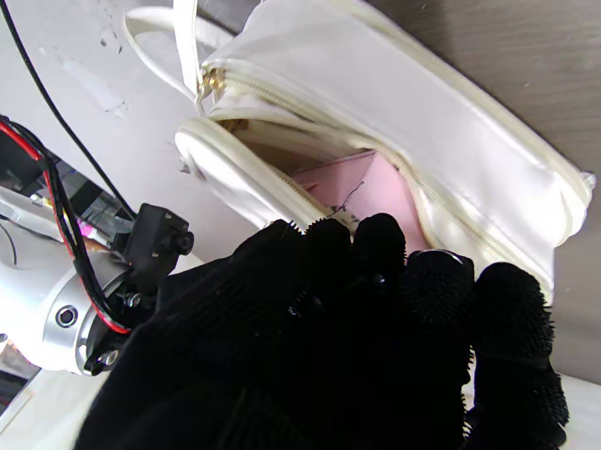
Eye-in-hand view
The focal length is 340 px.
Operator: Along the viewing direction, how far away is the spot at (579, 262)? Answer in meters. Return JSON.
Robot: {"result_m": 0.254}
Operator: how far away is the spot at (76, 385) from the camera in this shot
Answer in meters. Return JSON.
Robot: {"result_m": 0.869}
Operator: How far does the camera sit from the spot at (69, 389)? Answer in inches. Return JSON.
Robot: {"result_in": 34.0}
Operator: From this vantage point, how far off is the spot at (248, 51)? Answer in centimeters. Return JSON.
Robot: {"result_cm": 16.7}
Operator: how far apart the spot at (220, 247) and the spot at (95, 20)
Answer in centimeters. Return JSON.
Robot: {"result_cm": 58.2}
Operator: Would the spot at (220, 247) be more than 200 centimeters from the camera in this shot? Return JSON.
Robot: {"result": false}
